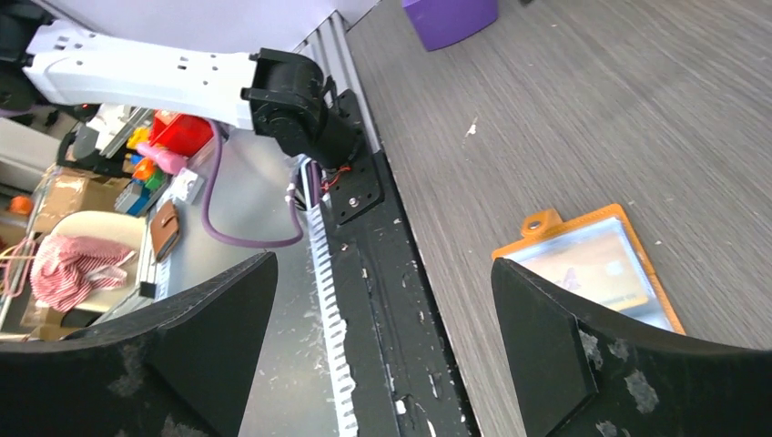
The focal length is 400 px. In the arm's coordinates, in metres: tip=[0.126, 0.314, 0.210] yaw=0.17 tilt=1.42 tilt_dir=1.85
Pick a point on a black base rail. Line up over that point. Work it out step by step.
Black base rail: at (364, 191)
Spot straight below the gripper: (538, 346)
Error right in the image ≈ -0.160 m
Error up in the image ≈ 0.188 m
Image right, in the arm's axes = (cos(yaw), sin(yaw)) = (cos(0.17), sin(0.17)) = (0.986, 0.169)
Image up, in the arm's axes = (-sin(yaw), cos(yaw)) = (-0.169, 0.986)
Move = error right × image right + error up × image up = -0.160 × (0.986, 0.169) + 0.188 × (-0.169, 0.986) = (-0.190, 0.158) m
Target = tip + move = (0.126, 0.314) + (-0.190, 0.158) = (-0.064, 0.472) m
Length of the move = √((-0.190)² + 0.158²) = 0.247 m
Lined up to begin with (within 0.02 m)? 0.247 ≥ 0.02, so no
